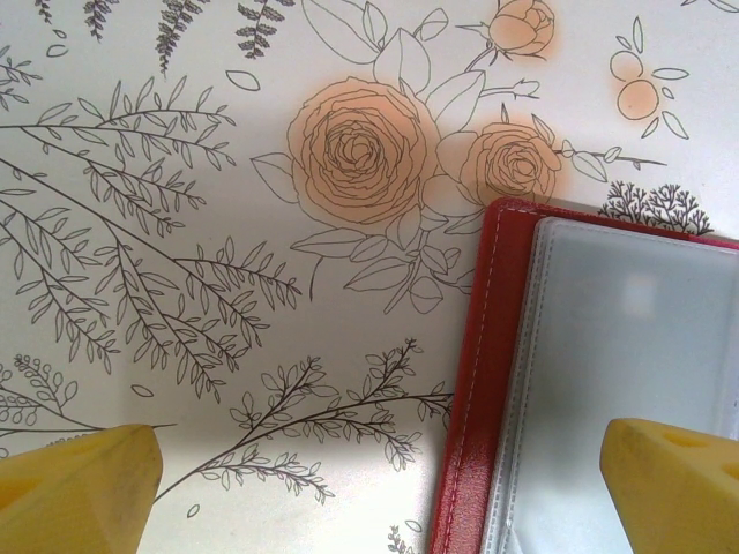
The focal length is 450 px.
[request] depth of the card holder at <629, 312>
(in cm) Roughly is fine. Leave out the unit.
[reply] 12
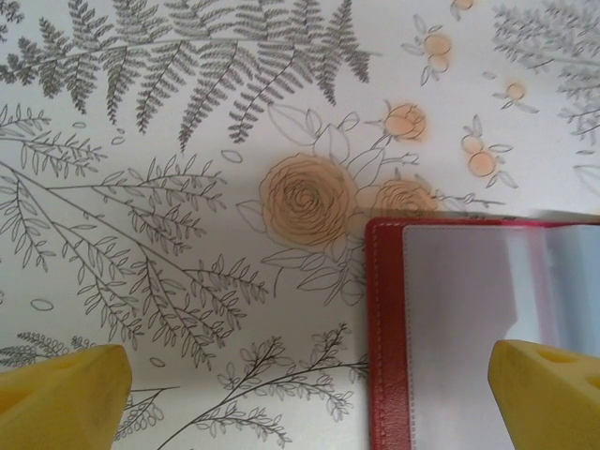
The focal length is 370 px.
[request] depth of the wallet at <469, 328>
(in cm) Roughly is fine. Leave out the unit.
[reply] 15
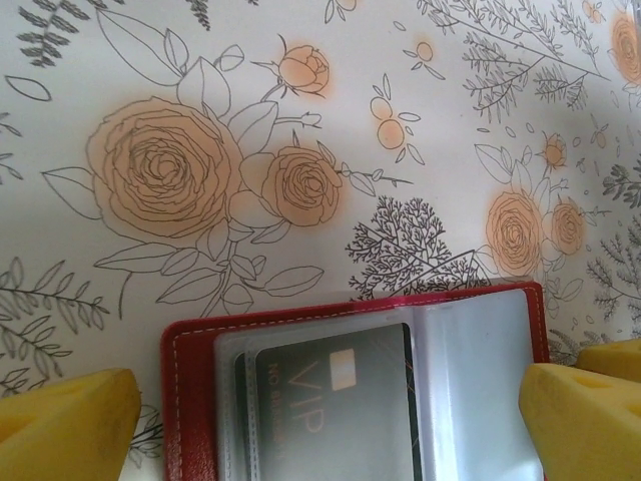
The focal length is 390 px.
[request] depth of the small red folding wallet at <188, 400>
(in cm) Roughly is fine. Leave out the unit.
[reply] 10
